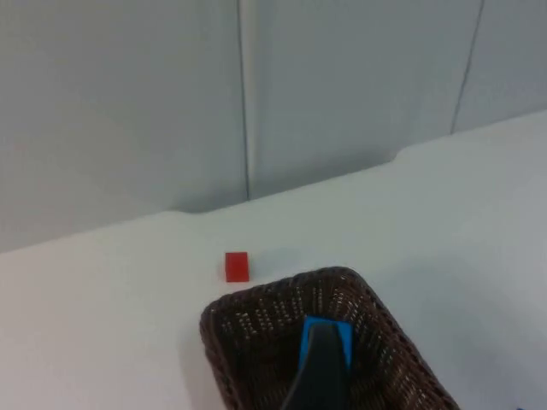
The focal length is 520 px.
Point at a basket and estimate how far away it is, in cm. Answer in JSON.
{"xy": [251, 328], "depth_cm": 57.4}
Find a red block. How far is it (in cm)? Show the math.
Pixel: (236, 265)
Opposite edges: (237, 252), (237, 281)
Size in pixels = 281 − 252 = 29 px
Actual size ≈ 3.7 cm
Distance from the camera = focal length × actual size ÷ size in pixels = 520 × 3.7 ÷ 29 = 66.3 cm
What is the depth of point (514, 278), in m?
0.686
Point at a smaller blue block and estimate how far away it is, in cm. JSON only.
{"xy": [346, 330], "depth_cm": 53.4}
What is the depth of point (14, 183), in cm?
65.1
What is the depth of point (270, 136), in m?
0.776
